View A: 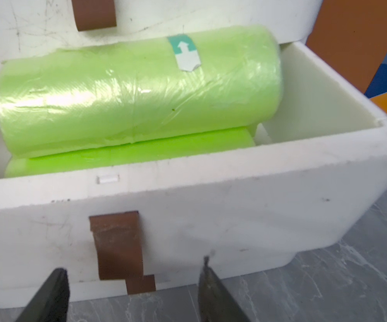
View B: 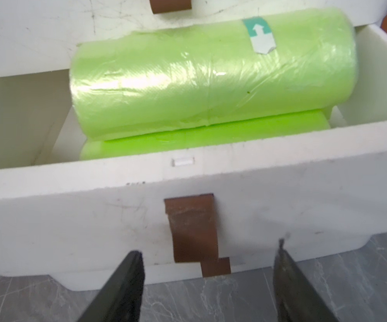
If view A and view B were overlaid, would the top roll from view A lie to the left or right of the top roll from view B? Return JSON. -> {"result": "left"}
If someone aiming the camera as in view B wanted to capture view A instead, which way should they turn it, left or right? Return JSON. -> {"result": "right"}
